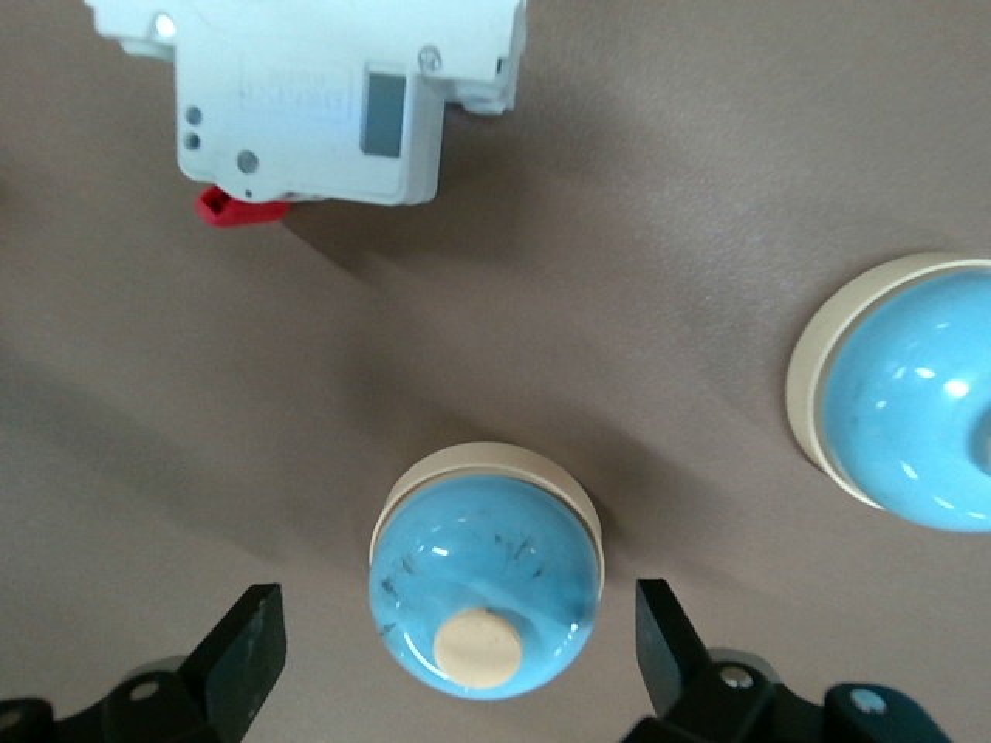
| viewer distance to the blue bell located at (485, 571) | 133 mm. |
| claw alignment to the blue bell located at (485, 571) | Right: 8 mm, then up: 19 mm. |
